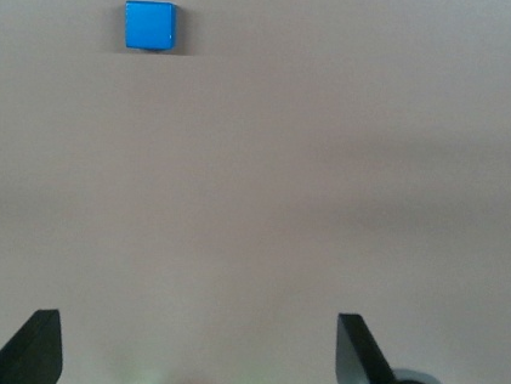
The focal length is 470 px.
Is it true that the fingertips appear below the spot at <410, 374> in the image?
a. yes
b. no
b. no
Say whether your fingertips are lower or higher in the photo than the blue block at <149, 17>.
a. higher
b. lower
b. lower
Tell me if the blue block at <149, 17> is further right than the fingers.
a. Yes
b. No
b. No
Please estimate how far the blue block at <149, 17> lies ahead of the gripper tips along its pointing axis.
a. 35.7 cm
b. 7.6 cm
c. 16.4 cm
a. 35.7 cm
